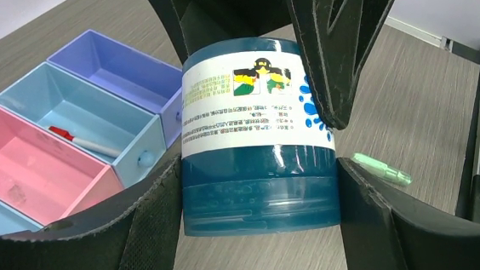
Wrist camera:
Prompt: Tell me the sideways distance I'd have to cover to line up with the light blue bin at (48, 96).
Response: 0.283 metres to the left

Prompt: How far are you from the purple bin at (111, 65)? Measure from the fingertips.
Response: about 0.409 metres

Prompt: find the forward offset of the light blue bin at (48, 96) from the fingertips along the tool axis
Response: about 0.219 metres

